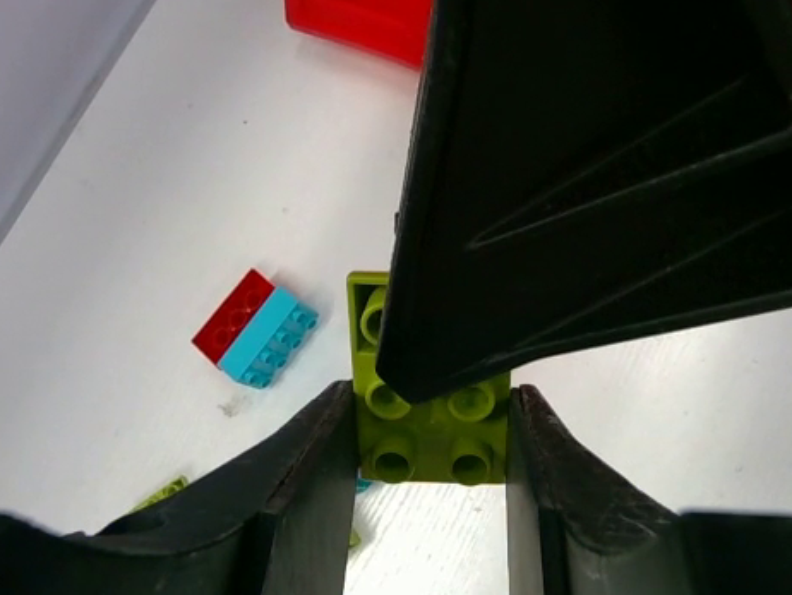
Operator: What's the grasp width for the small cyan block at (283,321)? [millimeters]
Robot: 36 millimeters
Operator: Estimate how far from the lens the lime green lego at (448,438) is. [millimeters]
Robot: 135 millimeters
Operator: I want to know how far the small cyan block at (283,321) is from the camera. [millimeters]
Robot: 416 millimeters
